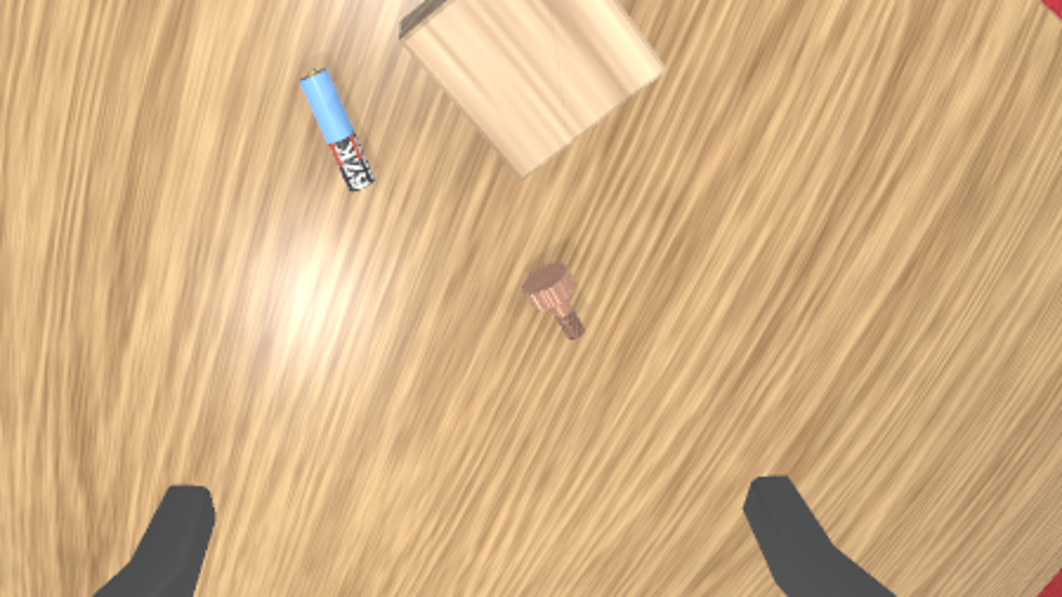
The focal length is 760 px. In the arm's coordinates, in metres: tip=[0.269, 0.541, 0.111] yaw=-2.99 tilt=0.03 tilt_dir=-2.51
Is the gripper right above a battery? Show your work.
Battery: pixel (336, 128)
Going straight down, the gripper lands at: (445, 196)
Error right in the picture ≈ -0.038 m
Error up in the picture ≈ 0.029 m
Picture right, in the arm's axes = (cos(yaw), sin(yaw)) = (cos(-2.99), sin(-2.99)) = (-0.989, -0.151)
Picture up, in the arm's axes = (-sin(yaw), cos(yaw)) = (0.151, -0.989)
Move = error right × picture right + error up × picture up = -0.038 × (-0.989, -0.151) + 0.029 × (0.151, -0.989) = (0.042, -0.023) m
Target = tip + move = (0.269, 0.541) + (0.042, -0.023) = (0.311, 0.518) m
Length of the move = √(0.042² + (-0.023)²) = 0.048 m
Lined up (within 0.02 m)? 0.048 ≥ 0.02, so no
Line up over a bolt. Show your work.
Bolt: pixel (555, 293)
Going straight down, the gripper lands at: (445, 196)
Error right in the picture ≈ 0.040 m
Error up in the picture ≈ -0.031 m
Picture right, in the arm's axes = (cos(yaw), sin(yaw)) = (cos(-2.99), sin(-2.99)) = (-0.989, -0.151)
Picture up, in the arm's axes = (-sin(yaw), cos(yaw)) = (0.151, -0.989)
Move = error right × picture right + error up × picture up = 0.040 × (-0.989, -0.151) + (-0.031) × (0.151, -0.989) = (-0.044, 0.025) m
Target = tip + move = (0.269, 0.541) + (-0.044, 0.025) = (0.225, 0.566) m
Length of the move = √((-0.044)² + 0.025²) = 0.051 m
Lined up to begin with (within 0.02 m)? 0.051 ≥ 0.02, so no
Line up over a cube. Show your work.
Cube: pixel (529, 46)
Going straight down, the gripper lands at: (445, 196)
Error right in the picture ≈ 0.021 m
Error up in the picture ≈ 0.064 m
Picture right, in the arm's axes = (cos(yaw), sin(yaw)) = (cos(-2.99), sin(-2.99)) = (-0.989, -0.151)
Picture up, in the arm's axes = (-sin(yaw), cos(yaw)) = (0.151, -0.989)
Move = error right × picture right + error up × picture up = 0.021 × (-0.989, -0.151) + 0.064 × (0.151, -0.989) = (-0.011, -0.066) m
Target = tip + move = (0.269, 0.541) + (-0.011, -0.066) = (0.258, 0.475) m
Length of the move = √((-0.011)² + (-0.066)²) = 0.067 m
Lined up to begin with (within 0.02 m)? 0.067 ≥ 0.02, so no
